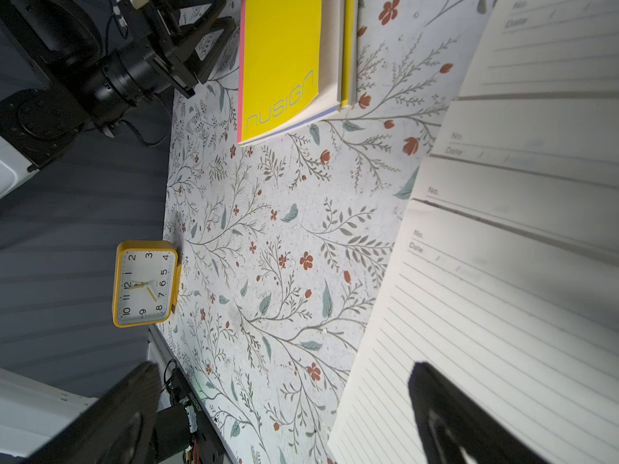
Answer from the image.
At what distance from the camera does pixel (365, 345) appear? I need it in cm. 21.1 cm
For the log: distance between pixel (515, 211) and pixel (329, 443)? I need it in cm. 22.2 cm
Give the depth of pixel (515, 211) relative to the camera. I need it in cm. 15.1 cm
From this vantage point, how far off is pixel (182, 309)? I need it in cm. 47.6 cm
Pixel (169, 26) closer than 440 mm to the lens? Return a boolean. true
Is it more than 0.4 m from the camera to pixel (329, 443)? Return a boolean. false
